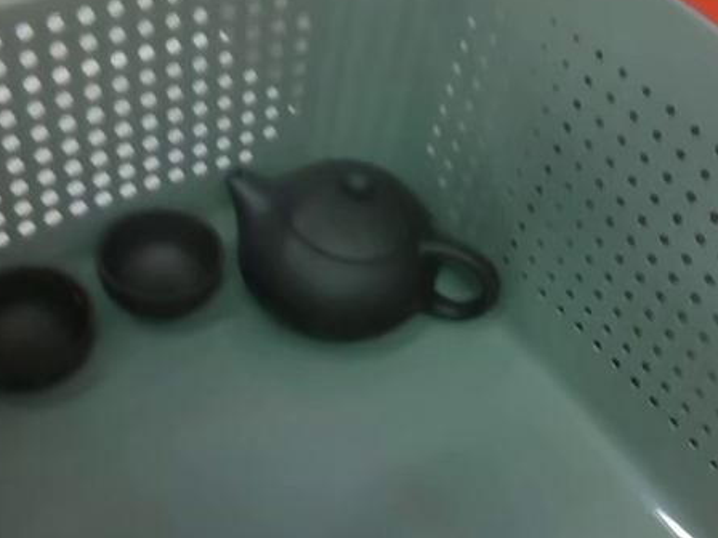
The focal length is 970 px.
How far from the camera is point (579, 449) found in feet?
1.25

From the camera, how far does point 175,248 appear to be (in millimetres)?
378

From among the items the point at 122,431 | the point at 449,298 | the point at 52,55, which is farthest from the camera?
the point at 449,298

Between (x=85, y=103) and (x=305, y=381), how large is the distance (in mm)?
131

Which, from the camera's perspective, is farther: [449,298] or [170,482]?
[449,298]

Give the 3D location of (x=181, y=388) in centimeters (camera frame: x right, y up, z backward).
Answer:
(-6.7, -4.5, -37.0)

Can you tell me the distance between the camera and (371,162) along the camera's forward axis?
41.5 centimetres

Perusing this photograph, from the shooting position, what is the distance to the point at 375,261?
365mm

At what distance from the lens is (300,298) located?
1.201ft

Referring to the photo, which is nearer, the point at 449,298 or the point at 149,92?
the point at 149,92

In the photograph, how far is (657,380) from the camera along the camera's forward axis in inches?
13.99

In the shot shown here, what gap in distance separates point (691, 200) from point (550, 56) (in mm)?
69

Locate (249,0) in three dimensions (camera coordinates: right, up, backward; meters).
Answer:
(-0.037, 0.091, -0.337)

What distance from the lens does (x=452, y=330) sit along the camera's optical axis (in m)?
0.41

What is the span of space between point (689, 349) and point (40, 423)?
231 mm

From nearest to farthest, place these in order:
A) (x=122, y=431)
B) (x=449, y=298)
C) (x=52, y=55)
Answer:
(x=52, y=55) < (x=122, y=431) < (x=449, y=298)

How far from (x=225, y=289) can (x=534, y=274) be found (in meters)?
0.13

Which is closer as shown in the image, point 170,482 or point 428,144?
point 170,482

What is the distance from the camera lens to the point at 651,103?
0.31 m

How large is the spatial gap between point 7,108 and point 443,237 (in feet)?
0.55

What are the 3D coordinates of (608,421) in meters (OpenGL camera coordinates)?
(0.100, -0.061, -0.385)

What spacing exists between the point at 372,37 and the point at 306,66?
27 millimetres

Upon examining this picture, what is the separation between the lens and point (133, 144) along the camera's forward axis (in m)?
0.36
